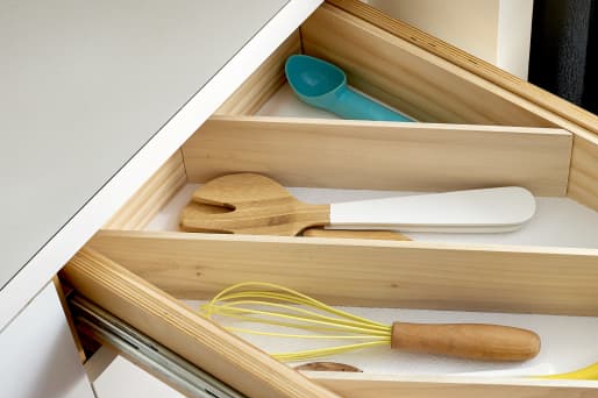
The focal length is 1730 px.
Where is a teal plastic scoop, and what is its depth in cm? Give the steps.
Position in the image: (333, 91)
Edges: (286, 65), (411, 121)
Size in pixels = √((411 − 286)² + (121 − 65)²) = 137 px
True size ≈ 12.2 cm
Depth = focal length × true size ÷ size in pixels = 1730 × 12.2 ÷ 137 = 154.1 cm
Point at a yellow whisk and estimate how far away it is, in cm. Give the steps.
Position in the image: (358, 328)
Edges: (200, 307), (538, 352)
Size in pixels = √((538 − 200)² + (352 − 307)²) = 341 px
True size ≈ 27.1 cm
Depth = focal length × true size ÷ size in pixels = 1730 × 27.1 ÷ 341 = 137.5 cm
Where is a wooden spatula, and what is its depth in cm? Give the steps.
Position in the image: (367, 215)
Edges: (185, 208), (531, 212)
Size in pixels = √((531 − 185)² + (212 − 208)²) = 346 px
True size ≈ 28.9 cm
Depth = focal length × true size ÷ size in pixels = 1730 × 28.9 ÷ 346 = 144.5 cm
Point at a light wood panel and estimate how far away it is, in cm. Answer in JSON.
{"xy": [458, 272], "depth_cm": 136.4}
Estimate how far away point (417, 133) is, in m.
1.44
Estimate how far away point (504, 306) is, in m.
1.40
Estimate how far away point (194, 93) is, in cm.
129.2
